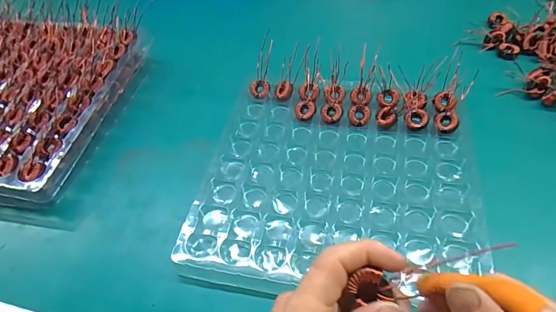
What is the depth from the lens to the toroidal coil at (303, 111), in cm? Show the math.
Edges: (294, 110), (316, 110)
Physical span across the line of sight ≈ 2.8 cm
Span in the image = 316 - 294 = 22 px
Focal length ≈ 370 px
Depth = focal length · physical span / span in the image = 370 · 2.8 / 22 = 47.1 cm
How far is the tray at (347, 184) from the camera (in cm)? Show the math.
Edges: (170, 255), (487, 243)
Physical span across the line of sight ≈ 35.3 cm
Span in the image = √((487 - 170)² + (255 - 243)²) = 317 px
Depth = focal length · physical span / span in the image = 370 · 35.3 / 317 = 41.2 cm
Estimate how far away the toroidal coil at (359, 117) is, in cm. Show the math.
Edges: (347, 115), (370, 115)
Physical span across the line of sight ≈ 2.9 cm
Span in the image = 370 - 347 = 23 px
Depth = focal length · physical span / span in the image = 370 · 2.9 / 23 = 46.7 cm
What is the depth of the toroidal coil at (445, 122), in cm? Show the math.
Edges: (433, 122), (459, 122)
Physical span across the line of sight ≈ 3.1 cm
Span in the image = 459 - 433 = 26 px
Depth = focal length · physical span / span in the image = 370 · 3.1 / 26 = 44.1 cm
